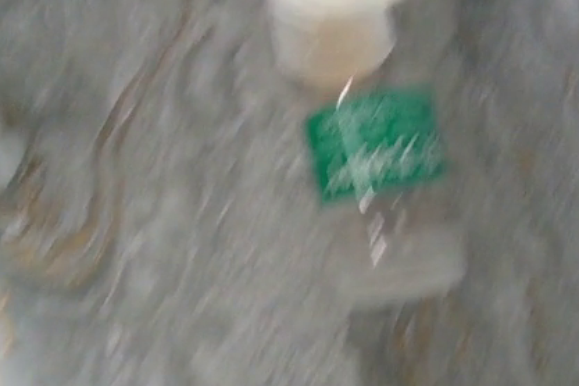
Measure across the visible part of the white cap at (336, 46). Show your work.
True span ≈ 4.4 cm
Edge pixels: (272, 39), (389, 52)
Apparent span = √((389 - 272)² + (52 - 39)²) = 118 px
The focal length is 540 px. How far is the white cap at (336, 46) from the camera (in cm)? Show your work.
Depth = focal length · true span / apparent span = 540 · 4.4 / 118 = 20.1 cm
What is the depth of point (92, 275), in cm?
19.0
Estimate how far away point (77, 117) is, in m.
0.192
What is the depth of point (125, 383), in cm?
18.9
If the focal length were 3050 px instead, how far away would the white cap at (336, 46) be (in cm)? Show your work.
Depth = focal length · true span / apparent span = 3050 · 4.4 / 118 = 113.7 cm
